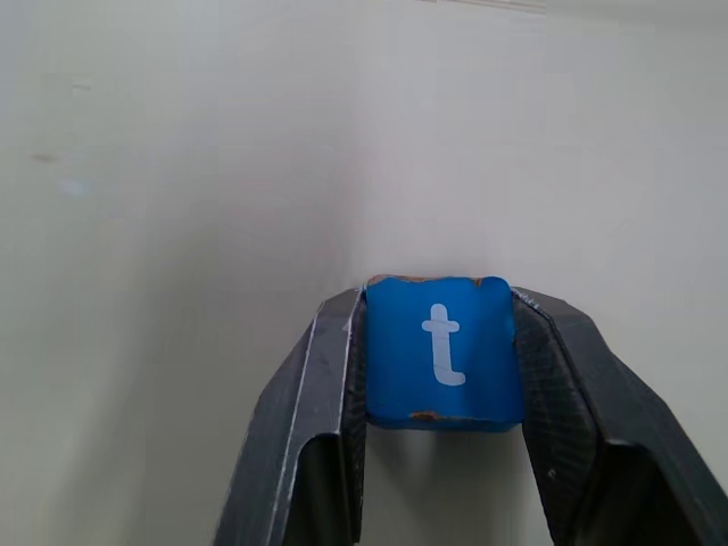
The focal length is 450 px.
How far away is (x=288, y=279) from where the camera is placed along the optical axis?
0.107 m

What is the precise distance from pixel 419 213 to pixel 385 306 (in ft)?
0.104

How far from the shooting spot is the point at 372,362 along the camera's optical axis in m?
0.094

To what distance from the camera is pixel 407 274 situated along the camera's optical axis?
0.361 ft

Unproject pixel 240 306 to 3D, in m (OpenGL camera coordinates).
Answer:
(-0.027, -0.008, -0.103)

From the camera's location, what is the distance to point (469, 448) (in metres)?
0.091

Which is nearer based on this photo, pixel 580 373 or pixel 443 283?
pixel 580 373

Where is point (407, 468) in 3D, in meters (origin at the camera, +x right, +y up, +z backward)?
(0.010, -0.039, -0.088)

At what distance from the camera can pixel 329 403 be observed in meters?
0.064

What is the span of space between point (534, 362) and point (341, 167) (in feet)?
0.240

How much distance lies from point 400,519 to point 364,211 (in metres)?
0.072

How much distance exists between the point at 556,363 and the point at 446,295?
0.034m

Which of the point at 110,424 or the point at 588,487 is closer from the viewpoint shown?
the point at 588,487

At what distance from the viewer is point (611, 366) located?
0.066m

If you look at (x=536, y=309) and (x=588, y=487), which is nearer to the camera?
(x=588, y=487)

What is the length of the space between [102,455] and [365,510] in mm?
53

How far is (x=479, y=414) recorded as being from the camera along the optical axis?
0.087 m

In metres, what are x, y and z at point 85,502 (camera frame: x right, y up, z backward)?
(-0.051, -0.044, -0.084)

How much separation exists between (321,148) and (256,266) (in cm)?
4.1

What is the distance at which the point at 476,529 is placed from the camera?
0.272ft

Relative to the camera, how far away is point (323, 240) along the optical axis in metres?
0.113
